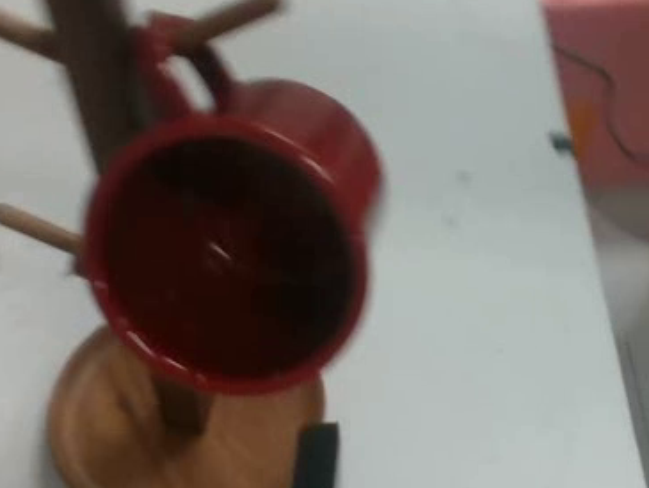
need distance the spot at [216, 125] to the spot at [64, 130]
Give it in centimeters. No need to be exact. ~42 cm
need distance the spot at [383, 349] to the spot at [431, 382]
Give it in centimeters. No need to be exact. ~3 cm
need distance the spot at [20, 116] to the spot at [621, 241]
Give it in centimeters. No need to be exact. ~94 cm
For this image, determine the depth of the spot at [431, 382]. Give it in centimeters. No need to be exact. ~61 cm
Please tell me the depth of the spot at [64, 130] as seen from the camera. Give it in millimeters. ~737 mm
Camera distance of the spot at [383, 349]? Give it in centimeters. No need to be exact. ~62 cm
